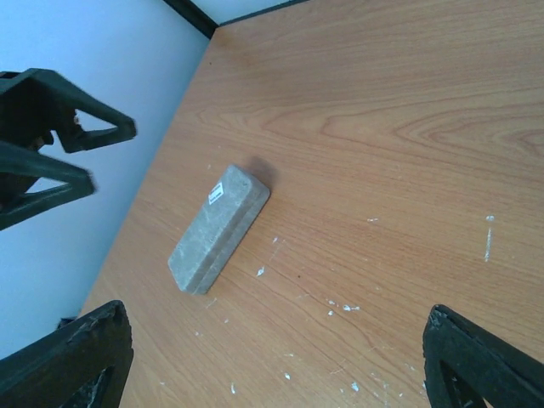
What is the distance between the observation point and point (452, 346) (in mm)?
79

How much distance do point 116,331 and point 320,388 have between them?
0.235 metres

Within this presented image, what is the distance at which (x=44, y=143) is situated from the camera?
0.913ft

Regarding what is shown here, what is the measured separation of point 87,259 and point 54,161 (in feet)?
2.009

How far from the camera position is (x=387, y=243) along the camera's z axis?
27.9cm

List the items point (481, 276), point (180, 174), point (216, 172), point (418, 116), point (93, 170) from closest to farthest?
point (481, 276), point (418, 116), point (216, 172), point (180, 174), point (93, 170)

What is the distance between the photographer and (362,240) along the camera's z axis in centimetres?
29.5

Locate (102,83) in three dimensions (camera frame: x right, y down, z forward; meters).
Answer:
(-0.340, -0.239, 0.663)

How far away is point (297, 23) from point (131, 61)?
0.381 m

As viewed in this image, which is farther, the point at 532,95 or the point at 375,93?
the point at 375,93

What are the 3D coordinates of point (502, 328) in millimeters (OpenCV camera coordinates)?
(145, 79, 207)

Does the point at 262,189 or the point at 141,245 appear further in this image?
the point at 141,245

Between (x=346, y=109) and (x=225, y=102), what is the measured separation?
0.259 metres

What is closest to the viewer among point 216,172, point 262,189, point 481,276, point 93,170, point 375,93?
point 481,276

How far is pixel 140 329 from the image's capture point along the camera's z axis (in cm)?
49.1

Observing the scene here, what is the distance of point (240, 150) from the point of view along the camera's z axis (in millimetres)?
478

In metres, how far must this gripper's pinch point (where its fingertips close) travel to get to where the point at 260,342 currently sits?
0.260

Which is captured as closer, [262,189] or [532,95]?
[532,95]

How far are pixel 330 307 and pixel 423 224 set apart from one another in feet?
0.349

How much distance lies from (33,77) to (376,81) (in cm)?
30.7

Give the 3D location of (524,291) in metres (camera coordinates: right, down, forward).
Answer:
(0.158, 0.056, 0.206)

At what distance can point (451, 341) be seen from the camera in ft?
0.259

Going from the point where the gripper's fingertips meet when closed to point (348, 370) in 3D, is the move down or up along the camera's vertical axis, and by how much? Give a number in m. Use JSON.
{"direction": "down", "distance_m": 0.101}

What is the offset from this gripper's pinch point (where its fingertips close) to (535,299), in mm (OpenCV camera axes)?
(160, 27, 105)

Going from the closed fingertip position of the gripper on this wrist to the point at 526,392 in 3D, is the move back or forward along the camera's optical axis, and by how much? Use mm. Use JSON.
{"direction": "back", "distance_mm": 39}

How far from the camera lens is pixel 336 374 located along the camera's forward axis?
0.268m

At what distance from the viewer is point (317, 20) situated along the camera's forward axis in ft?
1.514
